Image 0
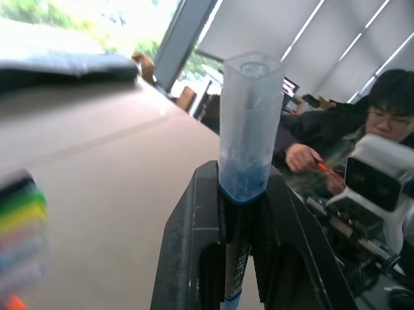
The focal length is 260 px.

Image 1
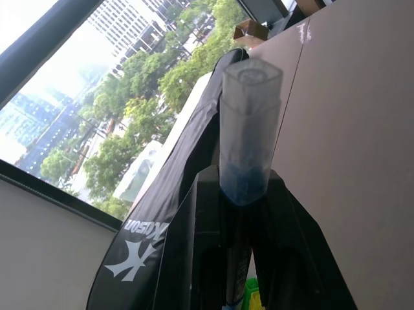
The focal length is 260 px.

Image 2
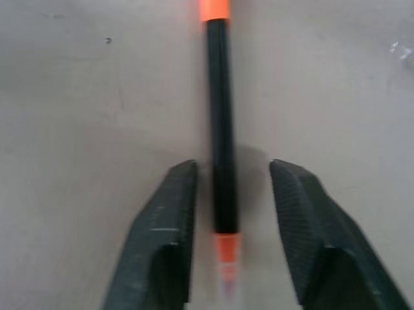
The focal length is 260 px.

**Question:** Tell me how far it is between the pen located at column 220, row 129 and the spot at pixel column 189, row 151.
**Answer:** about 0.6 inches

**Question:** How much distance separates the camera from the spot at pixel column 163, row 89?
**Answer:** about 3.7 inches

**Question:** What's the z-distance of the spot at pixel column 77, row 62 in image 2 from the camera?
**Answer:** about 3.6 inches

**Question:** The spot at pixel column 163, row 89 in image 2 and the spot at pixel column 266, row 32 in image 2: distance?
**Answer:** about 1.7 inches

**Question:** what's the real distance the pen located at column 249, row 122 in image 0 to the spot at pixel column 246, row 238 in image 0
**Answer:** about 1.5 inches

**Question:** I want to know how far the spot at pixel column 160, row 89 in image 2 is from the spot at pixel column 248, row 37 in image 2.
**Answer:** about 1.5 inches

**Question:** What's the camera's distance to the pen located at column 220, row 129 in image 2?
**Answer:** about 3.8 inches

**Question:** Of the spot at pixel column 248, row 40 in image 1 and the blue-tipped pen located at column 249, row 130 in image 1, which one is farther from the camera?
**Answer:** the spot at pixel column 248, row 40 in image 1

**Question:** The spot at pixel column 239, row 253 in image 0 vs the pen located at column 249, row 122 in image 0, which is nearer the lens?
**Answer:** the pen located at column 249, row 122 in image 0

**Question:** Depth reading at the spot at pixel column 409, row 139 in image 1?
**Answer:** about 8.7 inches

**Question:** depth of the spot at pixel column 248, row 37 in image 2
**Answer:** about 3.6 inches

